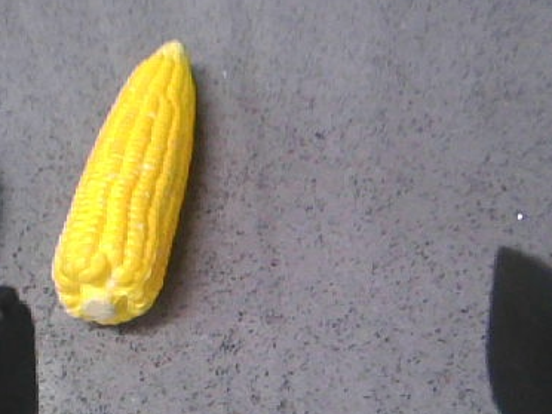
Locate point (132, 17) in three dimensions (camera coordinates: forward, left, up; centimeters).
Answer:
(49.0, 9.9, 13.0)

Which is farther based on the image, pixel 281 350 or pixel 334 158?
pixel 334 158

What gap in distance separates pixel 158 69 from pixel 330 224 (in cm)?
12.6

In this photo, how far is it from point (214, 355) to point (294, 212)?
8.4 centimetres

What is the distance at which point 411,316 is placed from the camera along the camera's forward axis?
32.9cm

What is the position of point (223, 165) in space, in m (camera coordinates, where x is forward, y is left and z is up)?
(0.395, 0.029, 0.022)

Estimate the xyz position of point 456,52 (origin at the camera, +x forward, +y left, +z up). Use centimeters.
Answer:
(44.1, -11.0, 9.4)

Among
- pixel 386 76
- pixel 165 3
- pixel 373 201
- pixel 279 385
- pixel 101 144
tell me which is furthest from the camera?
pixel 165 3

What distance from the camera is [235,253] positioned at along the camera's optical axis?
0.358 metres

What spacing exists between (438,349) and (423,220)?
0.069 meters

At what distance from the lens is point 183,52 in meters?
0.417

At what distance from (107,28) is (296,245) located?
0.225 meters

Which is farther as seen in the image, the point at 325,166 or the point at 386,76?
the point at 386,76

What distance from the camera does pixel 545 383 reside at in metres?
0.102

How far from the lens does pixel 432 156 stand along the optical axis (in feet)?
1.273

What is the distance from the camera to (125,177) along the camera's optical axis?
32.6 centimetres

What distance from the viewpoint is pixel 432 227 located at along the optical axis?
1.179 feet

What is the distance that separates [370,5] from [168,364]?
27.8cm

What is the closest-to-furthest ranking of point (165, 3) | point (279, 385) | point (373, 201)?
point (279, 385) → point (373, 201) → point (165, 3)

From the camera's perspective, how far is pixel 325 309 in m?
0.334

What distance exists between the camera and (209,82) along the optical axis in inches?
17.31

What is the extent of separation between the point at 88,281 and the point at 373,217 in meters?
0.142

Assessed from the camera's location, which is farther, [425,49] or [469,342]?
[425,49]
